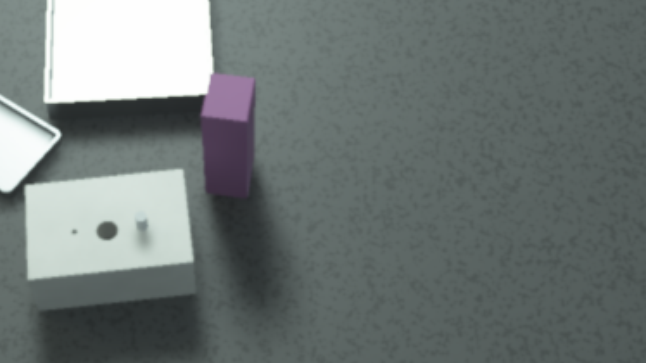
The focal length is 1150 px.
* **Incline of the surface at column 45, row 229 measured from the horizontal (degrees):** 0
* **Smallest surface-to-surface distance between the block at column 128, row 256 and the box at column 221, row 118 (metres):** 0.016
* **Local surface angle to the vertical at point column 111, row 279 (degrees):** 1
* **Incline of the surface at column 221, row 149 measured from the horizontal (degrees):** 90
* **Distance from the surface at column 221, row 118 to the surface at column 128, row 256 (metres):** 0.110
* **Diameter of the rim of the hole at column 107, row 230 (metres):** 0.015
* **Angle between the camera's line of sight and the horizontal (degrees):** 59
